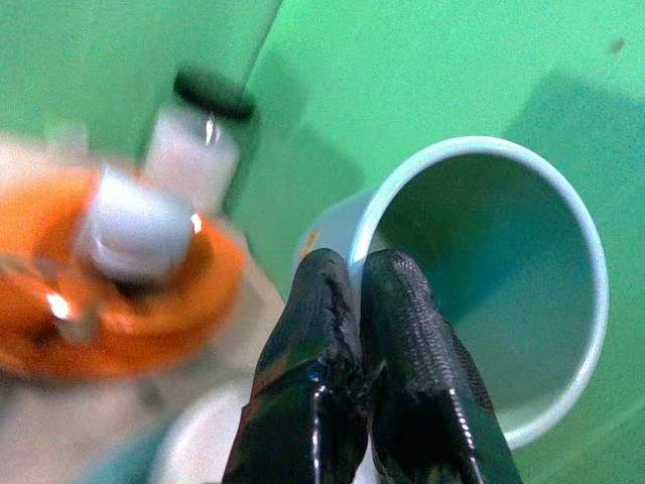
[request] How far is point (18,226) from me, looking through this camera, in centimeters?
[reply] 29.0
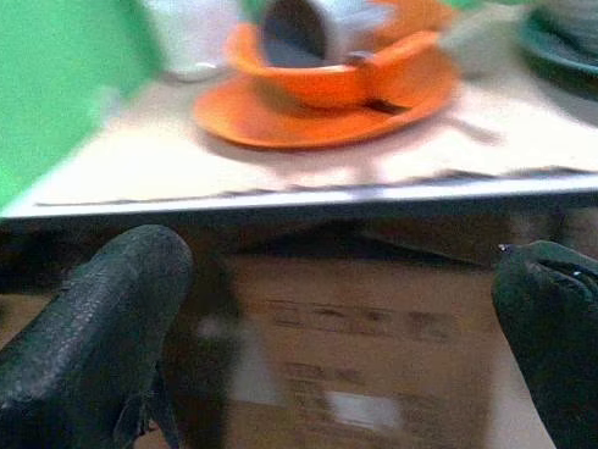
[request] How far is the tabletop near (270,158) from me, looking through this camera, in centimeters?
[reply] 36.9
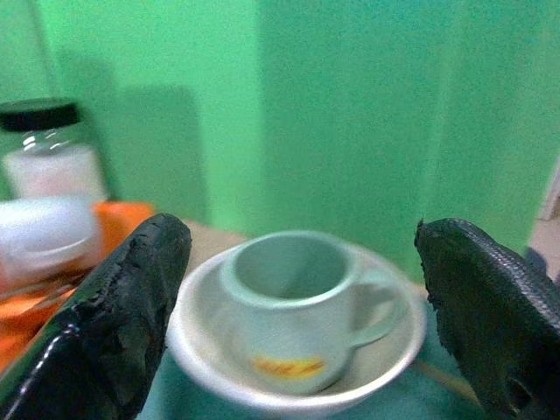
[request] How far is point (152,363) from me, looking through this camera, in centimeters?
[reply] 7.2
